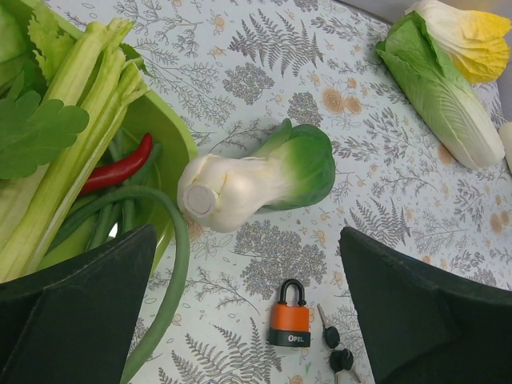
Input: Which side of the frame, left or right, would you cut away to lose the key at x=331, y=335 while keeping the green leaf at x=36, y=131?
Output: right
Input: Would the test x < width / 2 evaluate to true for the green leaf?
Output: yes
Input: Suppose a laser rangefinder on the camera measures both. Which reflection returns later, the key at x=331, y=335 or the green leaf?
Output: the key
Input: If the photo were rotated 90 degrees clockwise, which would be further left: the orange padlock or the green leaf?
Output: the orange padlock
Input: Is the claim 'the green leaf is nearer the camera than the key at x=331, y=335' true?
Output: yes
